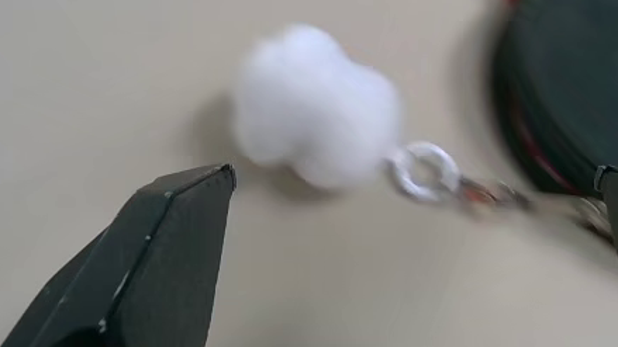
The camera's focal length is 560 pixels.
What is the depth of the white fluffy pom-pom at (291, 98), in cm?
19.2
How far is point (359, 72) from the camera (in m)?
0.195
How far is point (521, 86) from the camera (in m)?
0.224
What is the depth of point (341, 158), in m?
0.189
